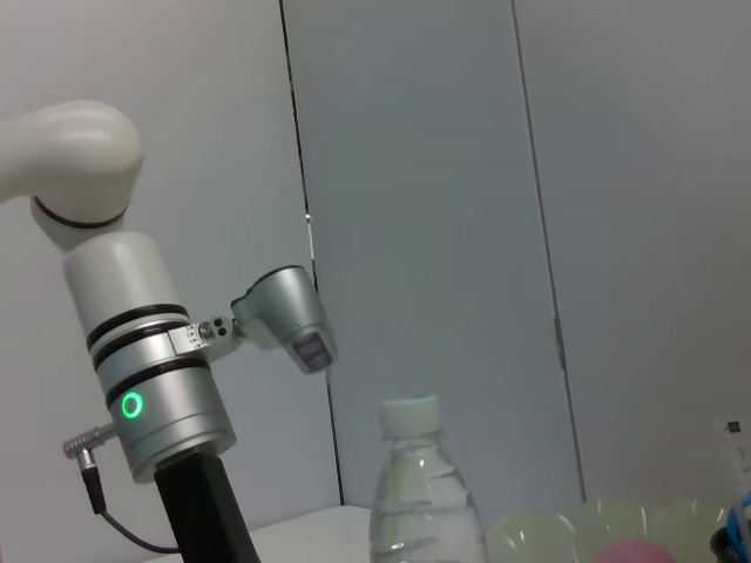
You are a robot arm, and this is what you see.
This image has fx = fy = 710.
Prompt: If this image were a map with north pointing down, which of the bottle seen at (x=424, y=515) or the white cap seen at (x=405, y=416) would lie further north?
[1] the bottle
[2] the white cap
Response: 1

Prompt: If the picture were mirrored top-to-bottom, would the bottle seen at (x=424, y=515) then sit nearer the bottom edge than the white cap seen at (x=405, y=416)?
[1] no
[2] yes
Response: 1

